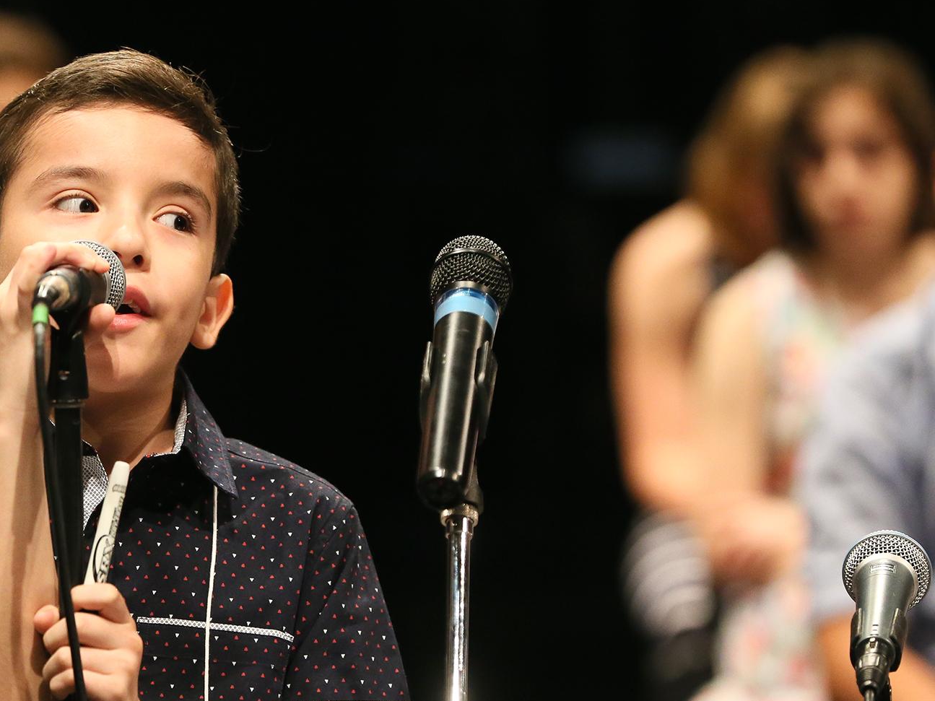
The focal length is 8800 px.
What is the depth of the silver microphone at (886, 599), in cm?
532.2
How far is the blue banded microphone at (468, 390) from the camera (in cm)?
524.6
